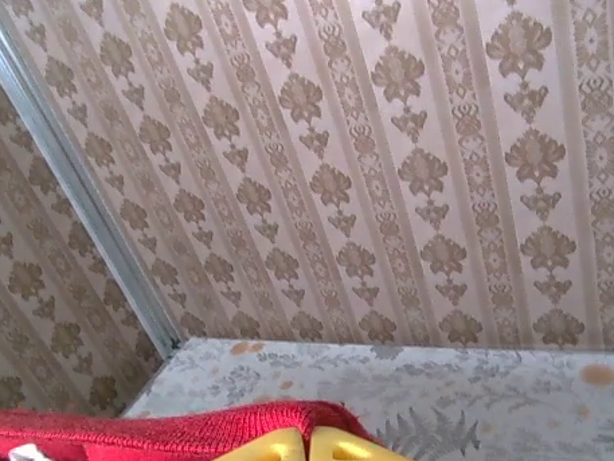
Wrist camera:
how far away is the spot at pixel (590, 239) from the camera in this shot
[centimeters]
67.0
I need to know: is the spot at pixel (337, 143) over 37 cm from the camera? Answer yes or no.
yes
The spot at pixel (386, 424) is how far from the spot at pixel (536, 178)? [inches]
15.3
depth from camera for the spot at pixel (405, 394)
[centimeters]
77.1
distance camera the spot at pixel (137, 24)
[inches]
30.4
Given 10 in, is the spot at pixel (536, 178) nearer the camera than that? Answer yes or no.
no
